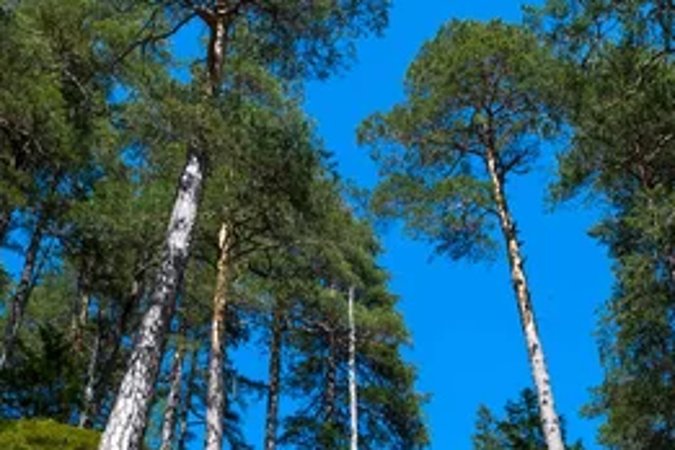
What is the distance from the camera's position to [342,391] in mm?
33511

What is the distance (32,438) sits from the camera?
598 inches

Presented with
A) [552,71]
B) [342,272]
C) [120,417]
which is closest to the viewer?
[120,417]

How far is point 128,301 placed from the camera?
25.2 meters

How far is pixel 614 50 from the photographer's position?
1923 cm

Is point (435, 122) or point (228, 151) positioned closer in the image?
point (228, 151)

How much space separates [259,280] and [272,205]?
9713 mm

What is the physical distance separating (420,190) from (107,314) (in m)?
15.9

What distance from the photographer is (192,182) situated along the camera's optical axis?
16.0 metres

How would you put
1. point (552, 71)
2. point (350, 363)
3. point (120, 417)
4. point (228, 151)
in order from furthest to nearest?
point (350, 363) → point (552, 71) → point (228, 151) → point (120, 417)

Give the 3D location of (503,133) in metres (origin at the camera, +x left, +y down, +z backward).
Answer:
(-5.09, -2.82, -23.11)

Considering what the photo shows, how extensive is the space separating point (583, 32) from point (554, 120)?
4.91m

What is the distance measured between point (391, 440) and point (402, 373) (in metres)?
3.11

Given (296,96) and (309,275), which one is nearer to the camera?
(296,96)

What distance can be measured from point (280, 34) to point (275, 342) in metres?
15.7

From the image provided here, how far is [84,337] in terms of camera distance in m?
30.6

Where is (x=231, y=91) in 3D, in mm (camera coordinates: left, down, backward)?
(2376, -3042, -17545)

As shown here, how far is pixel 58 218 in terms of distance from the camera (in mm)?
24302

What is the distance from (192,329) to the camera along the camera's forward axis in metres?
31.4

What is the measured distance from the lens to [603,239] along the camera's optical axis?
78.8 feet

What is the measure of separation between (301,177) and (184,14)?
498 cm

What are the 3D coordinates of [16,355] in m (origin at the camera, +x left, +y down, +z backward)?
(13.19, 5.37, -32.77)
